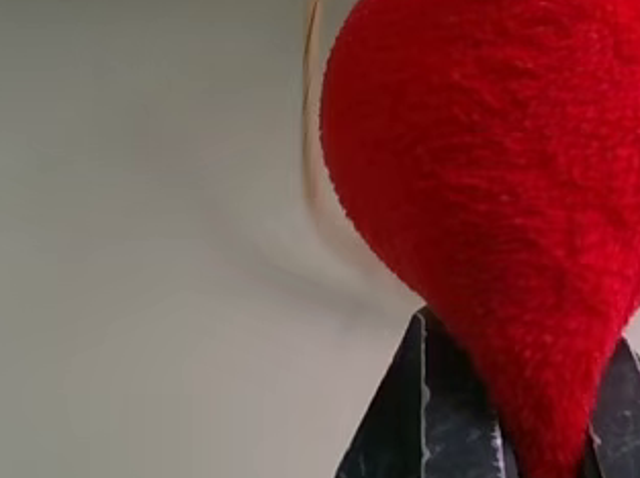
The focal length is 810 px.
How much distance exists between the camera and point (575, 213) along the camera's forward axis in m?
0.067

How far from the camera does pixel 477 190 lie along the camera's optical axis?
2.68 inches

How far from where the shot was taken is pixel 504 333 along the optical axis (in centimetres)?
6.5

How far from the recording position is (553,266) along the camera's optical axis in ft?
0.216

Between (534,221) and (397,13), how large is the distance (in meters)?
0.025

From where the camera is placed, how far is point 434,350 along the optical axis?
0.070 meters

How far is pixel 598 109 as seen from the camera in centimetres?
6.9

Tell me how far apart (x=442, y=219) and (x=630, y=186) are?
0.056ft

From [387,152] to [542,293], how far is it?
0.063ft

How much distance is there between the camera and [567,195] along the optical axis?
0.220 ft

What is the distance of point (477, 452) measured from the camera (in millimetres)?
60

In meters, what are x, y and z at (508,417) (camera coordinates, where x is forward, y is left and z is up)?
(0.063, -0.015, -0.014)

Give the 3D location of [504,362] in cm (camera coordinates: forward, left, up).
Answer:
(6.4, -1.5, -1.0)

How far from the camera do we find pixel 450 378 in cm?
6.7

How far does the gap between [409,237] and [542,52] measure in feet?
0.068

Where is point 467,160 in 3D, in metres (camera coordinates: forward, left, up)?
(0.069, -0.013, 0.007)

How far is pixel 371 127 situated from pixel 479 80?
0.011 meters
